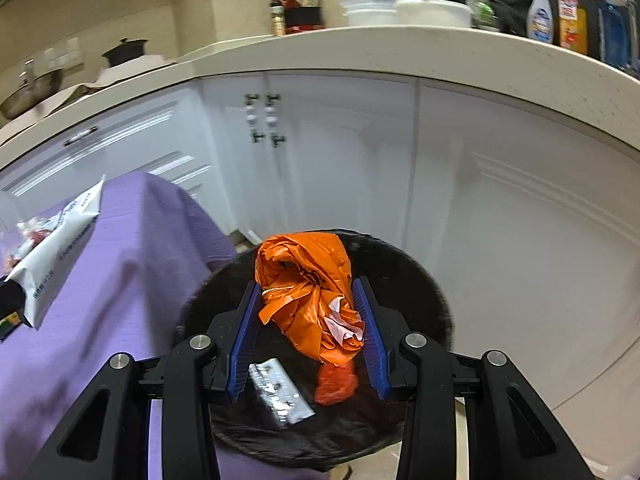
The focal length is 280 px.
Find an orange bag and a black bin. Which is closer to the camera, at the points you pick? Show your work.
Orange bag: pixel (303, 277), depth ~ 10.7 cm
Black bin: pixel (420, 277), depth ~ 27.6 cm
Compare the depths: 10.7 < 27.6
Closer: orange bag
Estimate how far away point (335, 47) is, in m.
0.327
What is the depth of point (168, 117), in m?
0.768
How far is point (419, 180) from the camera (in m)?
0.369
